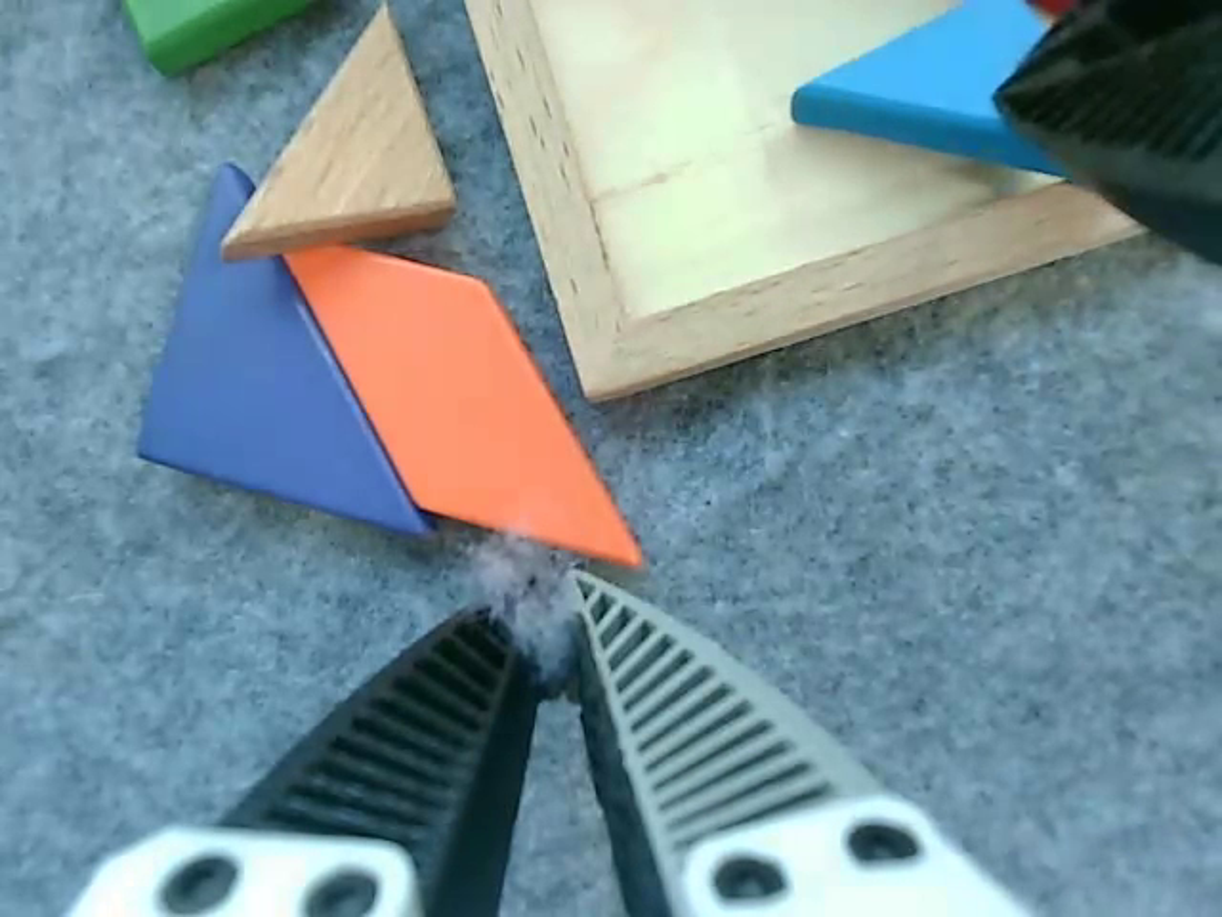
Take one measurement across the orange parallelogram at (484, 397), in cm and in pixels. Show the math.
True size ≈ 2.5 cm
Edge pixels: (388, 452), (536, 368)
Apparent size = sqrt((536 - 388)^2 + (452 - 368)^2) = 170 px
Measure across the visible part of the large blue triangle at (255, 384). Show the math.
True size ≈ 3.2 cm
Edge pixels: (138, 447), (327, 347)
Apparent size = sqrt((327 - 138)^2 + (447 - 347)^2) = 214 px
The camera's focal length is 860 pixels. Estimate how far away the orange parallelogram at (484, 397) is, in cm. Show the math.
Depth = focal length * true size / apparent size = 860 * 2.5 / 170 = 12.6 cm
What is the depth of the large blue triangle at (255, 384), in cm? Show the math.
Depth = focal length * true size / apparent size = 860 * 3.2 / 214 = 12.9 cm
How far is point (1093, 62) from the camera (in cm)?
9.6
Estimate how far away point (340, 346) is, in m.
0.13
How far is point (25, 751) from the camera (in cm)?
14.0
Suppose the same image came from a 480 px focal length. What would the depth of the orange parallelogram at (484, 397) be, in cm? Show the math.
Depth = focal length * true size / apparent size = 480 * 2.5 / 170 = 7.1 cm
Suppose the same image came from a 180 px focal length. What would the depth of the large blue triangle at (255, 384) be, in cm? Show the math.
Depth = focal length * true size / apparent size = 180 * 3.2 / 214 = 2.7 cm
